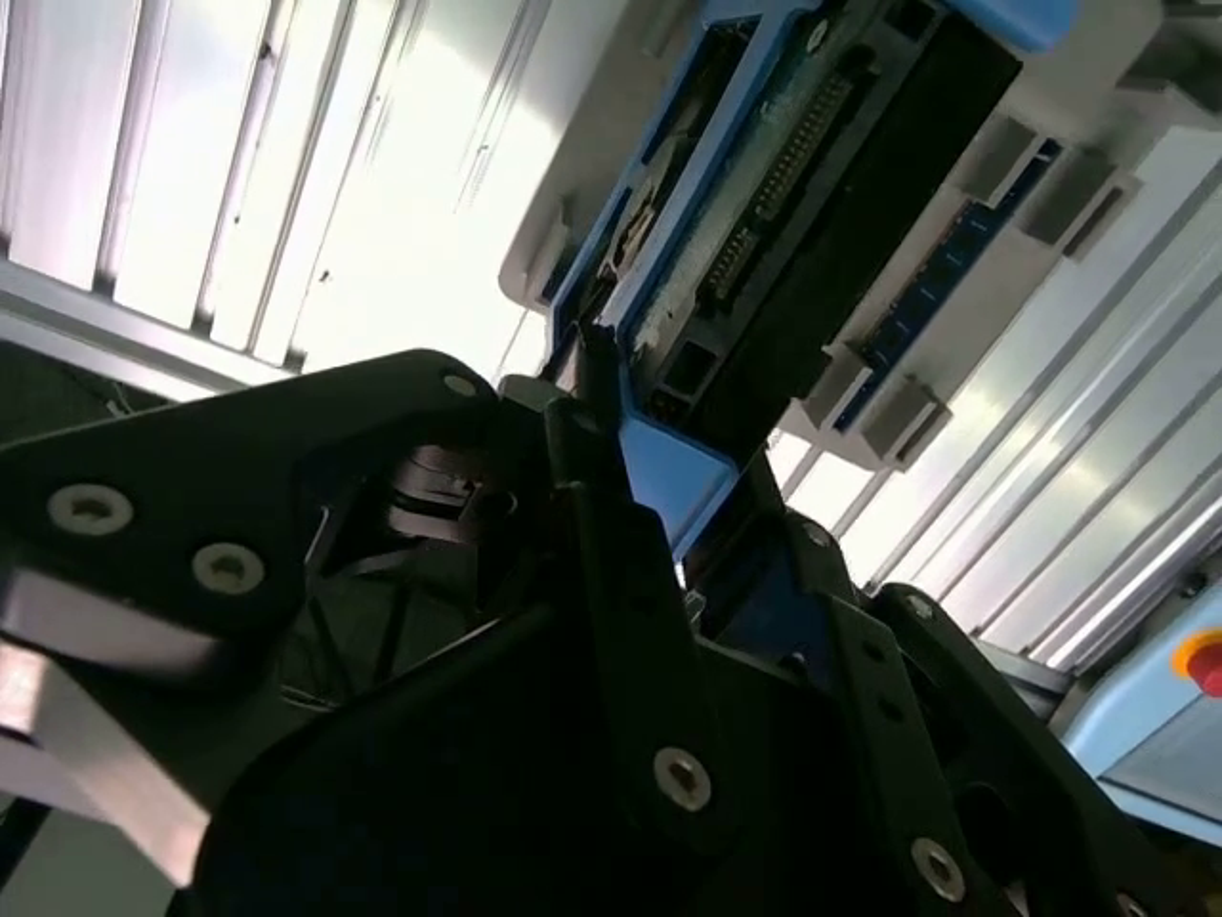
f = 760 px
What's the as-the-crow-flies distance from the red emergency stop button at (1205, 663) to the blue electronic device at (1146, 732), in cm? 7 cm
